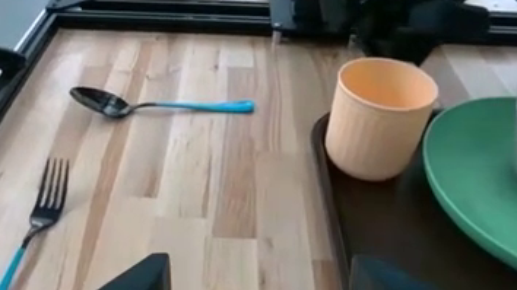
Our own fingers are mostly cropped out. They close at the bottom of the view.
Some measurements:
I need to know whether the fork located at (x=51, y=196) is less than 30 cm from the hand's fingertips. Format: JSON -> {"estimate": false}
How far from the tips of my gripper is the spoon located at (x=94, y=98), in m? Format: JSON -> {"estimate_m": 0.448}
